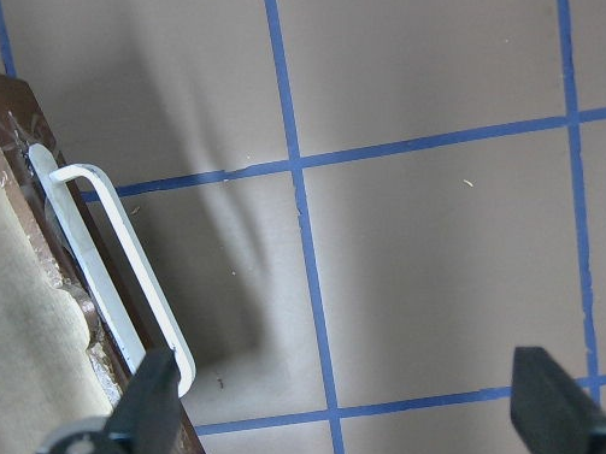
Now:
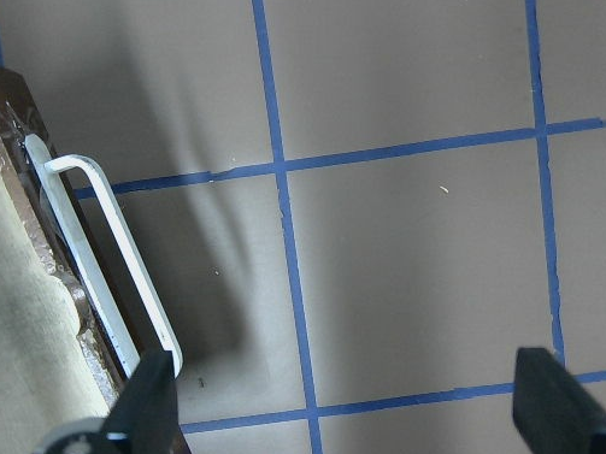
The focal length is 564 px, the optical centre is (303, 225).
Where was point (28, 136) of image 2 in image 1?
[32, 146]
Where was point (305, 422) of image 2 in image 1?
[326, 423]
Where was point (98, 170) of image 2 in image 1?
[103, 178]
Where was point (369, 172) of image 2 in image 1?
[388, 168]
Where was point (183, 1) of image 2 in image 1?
out of view
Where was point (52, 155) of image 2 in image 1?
[59, 164]
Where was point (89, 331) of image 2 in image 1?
[99, 345]
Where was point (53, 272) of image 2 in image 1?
[60, 286]
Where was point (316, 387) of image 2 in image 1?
[337, 387]
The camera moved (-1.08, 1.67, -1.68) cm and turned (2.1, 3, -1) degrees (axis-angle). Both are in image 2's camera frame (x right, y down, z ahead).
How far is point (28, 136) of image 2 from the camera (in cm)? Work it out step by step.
Same point in image 1: (32, 146)
Lens distortion: small
Without the rotation = (32, 146) rotated by (-2.1, -3, 1) degrees = (-3, 160)
Parallax in x = -3 − 28 = -31 px
Pixels from centre = -3 − 303 = -306 px
Depth = (focal length × move right − pixels from centre × move ahead) ÷ parallax = (564 × (-1.08) − (-306) × (-1.68)) ÷ (-31) = (-609.12 − 514.08) ÷ (-31) = -1123.2 ÷ (-31) = 36.2 cm
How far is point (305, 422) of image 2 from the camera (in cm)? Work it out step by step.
Same point in image 1: (326, 423)
Lens distortion: small
Without the rotation = (326, 423) rotated by (-2.1, -3, 1) degrees = (293, 447)
Parallax in y = 447 − 422 = 25 px
Pixels from centre = 447 − 225 = 222 px
Depth = (focal length × move down − pixels from centre × move ahead) ÷ parallax = (564 × 1.67 − 222 × (-1.68)) ÷ 25 = (941.88 − (-372.96)) ÷ 25 = 1314.84 ÷ 25 = 52.6 cm
